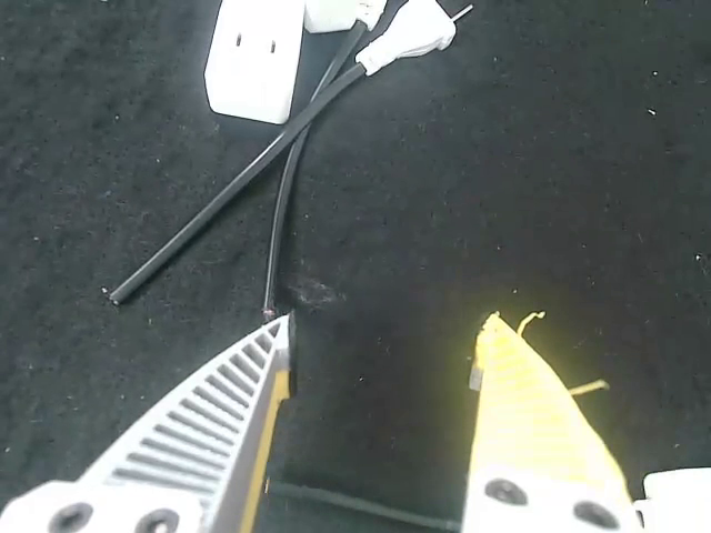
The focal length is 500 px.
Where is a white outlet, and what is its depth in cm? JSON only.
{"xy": [257, 57], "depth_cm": 17.0}
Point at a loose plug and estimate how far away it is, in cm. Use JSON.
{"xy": [411, 27], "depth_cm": 20.2}
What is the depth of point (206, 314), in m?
0.172
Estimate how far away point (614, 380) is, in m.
0.189
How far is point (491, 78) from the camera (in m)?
0.212
